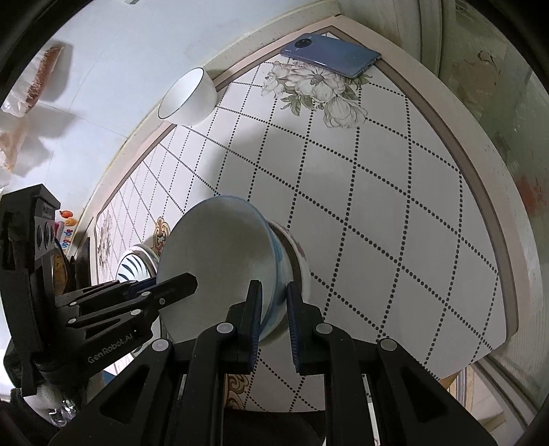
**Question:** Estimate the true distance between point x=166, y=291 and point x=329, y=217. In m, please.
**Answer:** 0.153 meters

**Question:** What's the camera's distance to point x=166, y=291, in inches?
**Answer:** 5.3 inches

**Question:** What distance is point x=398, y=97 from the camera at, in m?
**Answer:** 0.172 meters

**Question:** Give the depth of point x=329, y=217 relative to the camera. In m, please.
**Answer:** 0.194 meters

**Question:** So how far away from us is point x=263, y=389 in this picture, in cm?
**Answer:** 19.5 centimeters

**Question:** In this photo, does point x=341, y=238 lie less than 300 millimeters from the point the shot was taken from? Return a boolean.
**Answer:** True

